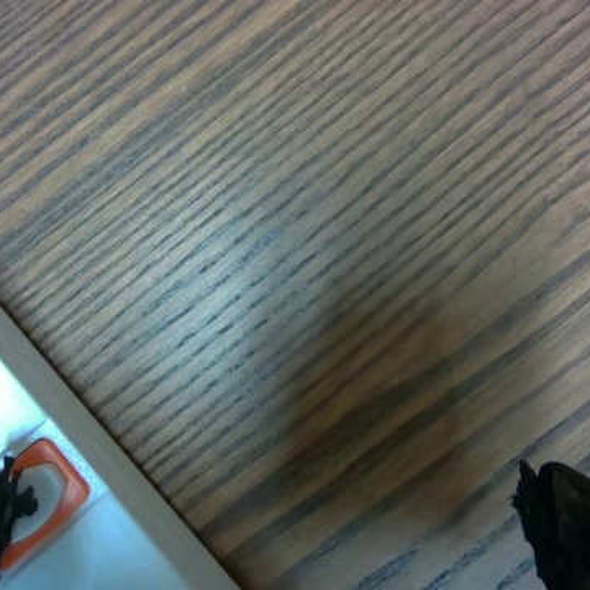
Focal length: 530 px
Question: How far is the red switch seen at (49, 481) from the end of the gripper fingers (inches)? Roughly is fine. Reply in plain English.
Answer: The gap from the gripper tips to the red switch seen at (49, 481) is around 2 in.

